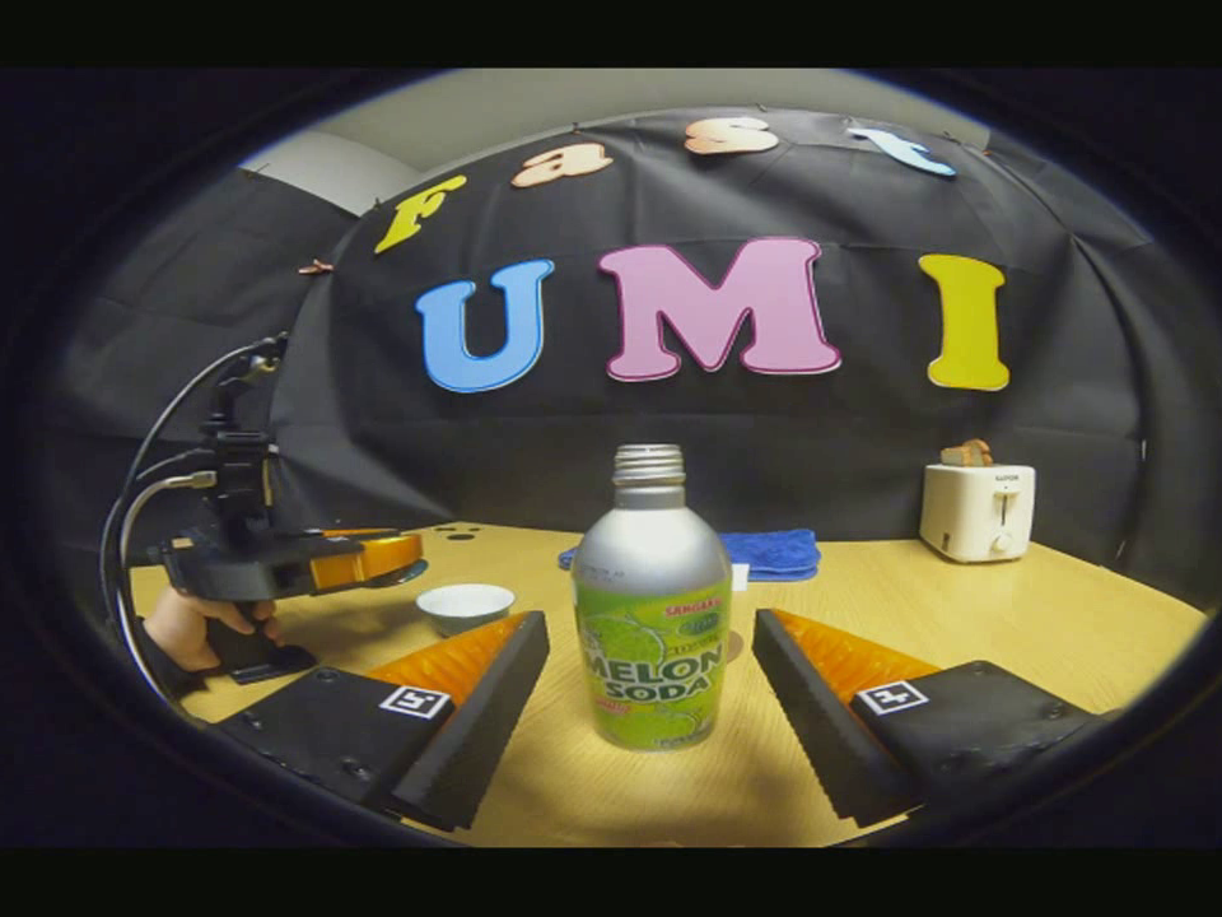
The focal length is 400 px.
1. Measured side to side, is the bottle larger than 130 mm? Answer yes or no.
no
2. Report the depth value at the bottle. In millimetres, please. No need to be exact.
Approximately 128 mm.
